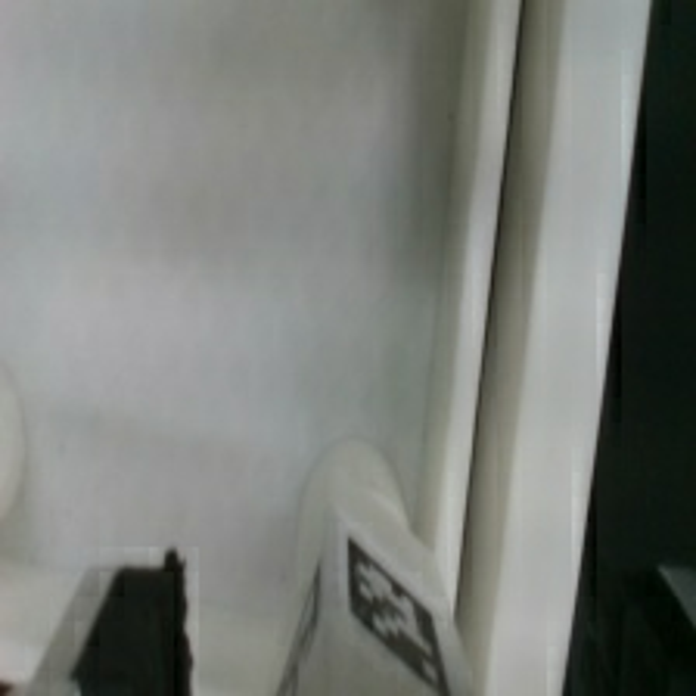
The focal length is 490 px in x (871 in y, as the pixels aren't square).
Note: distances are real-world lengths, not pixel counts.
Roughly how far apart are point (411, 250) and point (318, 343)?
3.1cm

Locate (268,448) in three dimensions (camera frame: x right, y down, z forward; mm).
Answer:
(-25, 18, 147)

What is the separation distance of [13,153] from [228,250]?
6.1 cm

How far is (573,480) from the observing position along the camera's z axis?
0.12 meters

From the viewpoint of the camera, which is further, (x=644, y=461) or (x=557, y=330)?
(x=644, y=461)

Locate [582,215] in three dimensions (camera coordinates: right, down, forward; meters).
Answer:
(0.055, -0.017, 0.118)

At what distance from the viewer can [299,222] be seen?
14.2 cm

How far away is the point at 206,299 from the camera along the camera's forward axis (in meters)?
0.14

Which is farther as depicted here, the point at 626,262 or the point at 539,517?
the point at 626,262

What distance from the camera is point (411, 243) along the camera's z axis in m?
0.14

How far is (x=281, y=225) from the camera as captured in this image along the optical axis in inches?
5.59

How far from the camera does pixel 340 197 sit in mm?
142

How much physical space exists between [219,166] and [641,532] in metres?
0.14

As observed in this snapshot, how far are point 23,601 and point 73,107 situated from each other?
0.256 ft

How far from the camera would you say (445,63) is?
0.458 feet

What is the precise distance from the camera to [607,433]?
15.1 centimetres

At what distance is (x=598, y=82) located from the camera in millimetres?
115

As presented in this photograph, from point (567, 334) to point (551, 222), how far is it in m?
0.02

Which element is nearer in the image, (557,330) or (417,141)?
(557,330)

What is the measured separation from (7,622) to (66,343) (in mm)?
44

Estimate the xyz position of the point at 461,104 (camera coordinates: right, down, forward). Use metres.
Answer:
(0.031, -0.038, 0.140)
